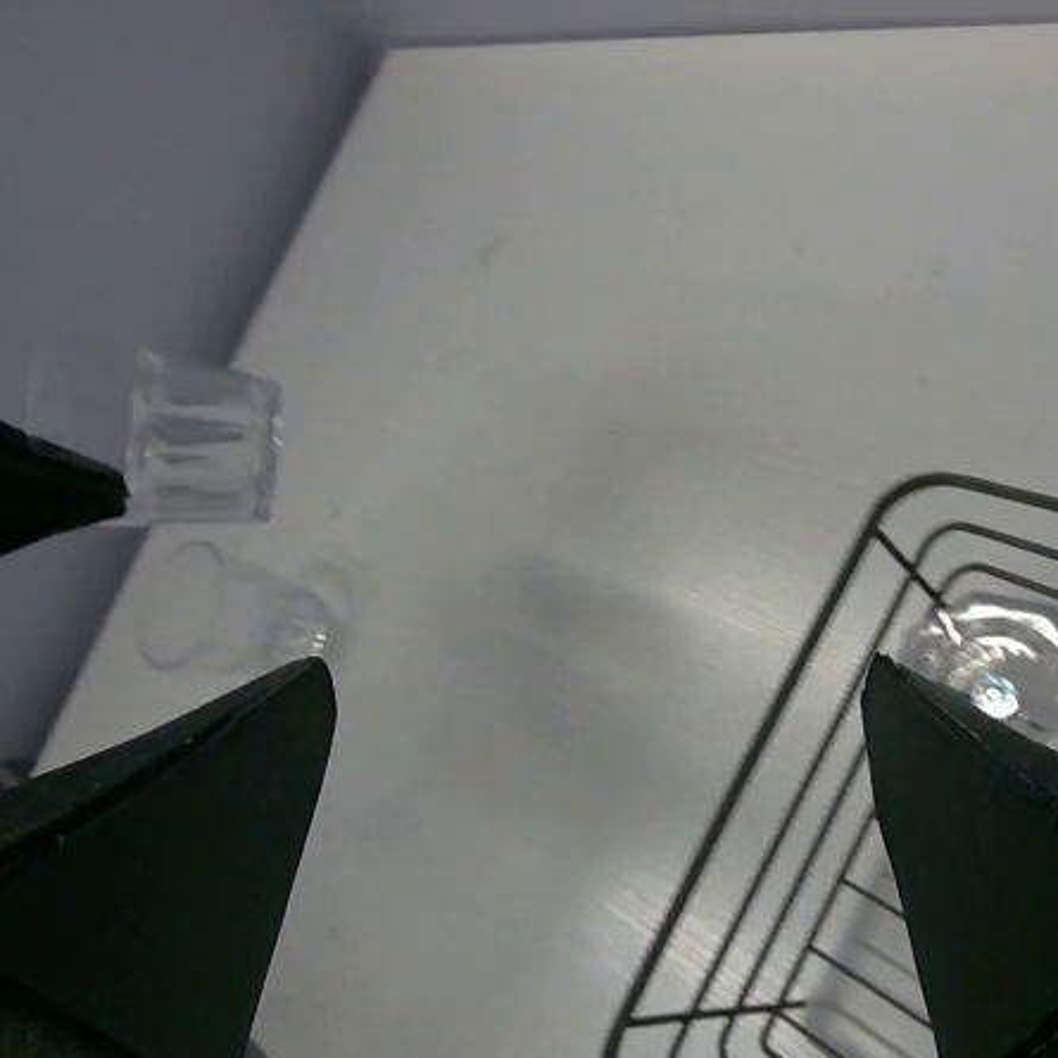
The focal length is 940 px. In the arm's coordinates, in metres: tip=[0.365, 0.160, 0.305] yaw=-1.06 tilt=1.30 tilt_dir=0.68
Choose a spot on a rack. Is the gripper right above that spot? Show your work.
Rack: at (769, 1023)
Spot straight below the gripper: (992, 839)
Error right in the picture: about -0.104 m
Error up in the picture: about -0.073 m
Picture right, in the arm's axes = (cos(yaw), sin(yaw)) = (cos(-1.06), sin(-1.06)) = (0.489, -0.872)
Picture up, in the arm's axes = (-sin(yaw), cos(yaw)) = (0.872, 0.489)
Move = error right * picture right + error up * picture up = -0.104 * (0.489, -0.872) + (-0.073) * (0.872, 0.489) = (-0.115, 0.055) m
Goal = tip + move = (0.365, 0.160) + (-0.115, 0.055) = (0.250, 0.215) m
Distance to move = sqrt((-0.115)^2 + 0.055^2) = 0.127 m
Lined up (within 0.02 m)? 0.127 >= 0.02, so no
